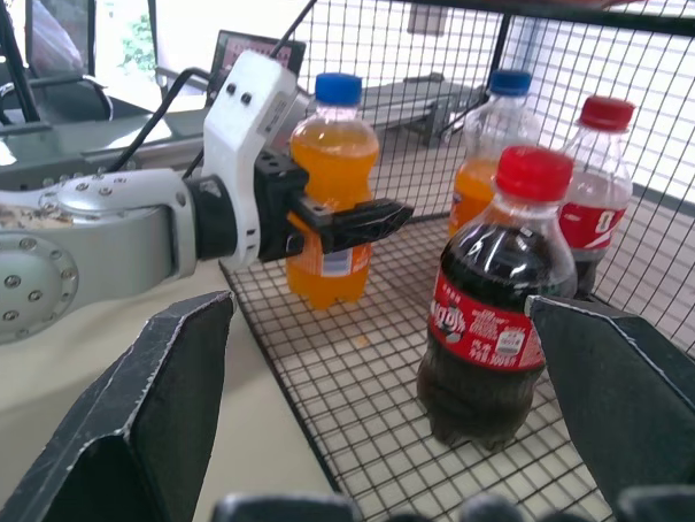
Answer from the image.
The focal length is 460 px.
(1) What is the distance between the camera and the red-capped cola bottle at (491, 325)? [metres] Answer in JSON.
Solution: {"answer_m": 0.205}
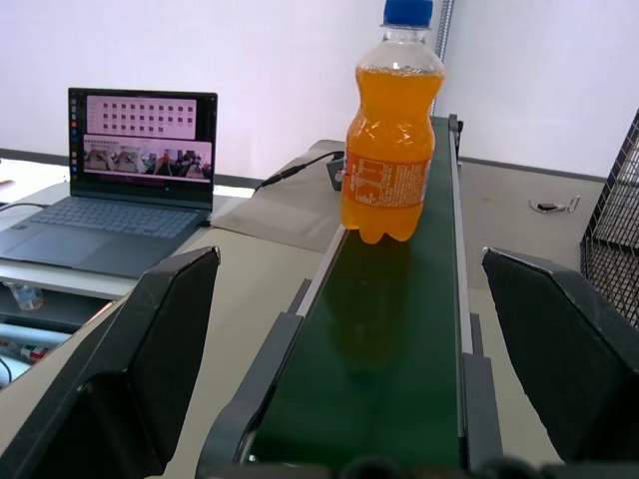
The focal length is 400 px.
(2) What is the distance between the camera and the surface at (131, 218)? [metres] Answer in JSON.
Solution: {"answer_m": 0.711}
